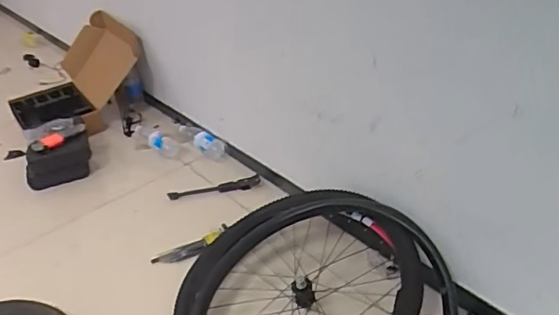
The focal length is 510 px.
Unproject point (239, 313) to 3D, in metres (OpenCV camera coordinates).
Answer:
(-0.085, 0.333, 1.096)

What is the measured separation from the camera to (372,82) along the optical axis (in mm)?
1036

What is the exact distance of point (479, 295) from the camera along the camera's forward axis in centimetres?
102.3

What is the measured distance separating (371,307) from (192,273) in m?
0.427

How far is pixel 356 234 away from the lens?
115.3cm

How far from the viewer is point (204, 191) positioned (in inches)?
58.83

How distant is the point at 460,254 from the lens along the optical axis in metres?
1.048

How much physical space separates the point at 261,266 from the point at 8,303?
0.593 meters

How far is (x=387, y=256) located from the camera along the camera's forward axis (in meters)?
1.168

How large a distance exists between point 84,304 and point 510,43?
1054 mm

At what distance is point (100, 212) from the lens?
1536mm

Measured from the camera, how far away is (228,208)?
1431 millimetres

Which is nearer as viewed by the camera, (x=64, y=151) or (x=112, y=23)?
(x=64, y=151)

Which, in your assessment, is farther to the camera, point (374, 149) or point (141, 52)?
point (141, 52)

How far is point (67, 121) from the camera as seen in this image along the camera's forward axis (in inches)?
65.94

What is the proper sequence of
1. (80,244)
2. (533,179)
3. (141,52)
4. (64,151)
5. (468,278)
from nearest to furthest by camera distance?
(533,179) → (468,278) → (80,244) → (64,151) → (141,52)

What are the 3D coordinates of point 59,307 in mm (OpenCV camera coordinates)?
(-511, 347, 1194)

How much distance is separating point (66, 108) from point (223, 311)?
127.0 centimetres

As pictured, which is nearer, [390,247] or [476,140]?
[476,140]

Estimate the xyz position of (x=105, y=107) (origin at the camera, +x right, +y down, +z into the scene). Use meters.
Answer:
(-0.679, -0.194, 2.005)

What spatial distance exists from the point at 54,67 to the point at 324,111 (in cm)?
173.6

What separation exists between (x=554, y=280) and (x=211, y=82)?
1.074 meters

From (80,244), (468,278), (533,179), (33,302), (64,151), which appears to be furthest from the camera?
(64,151)
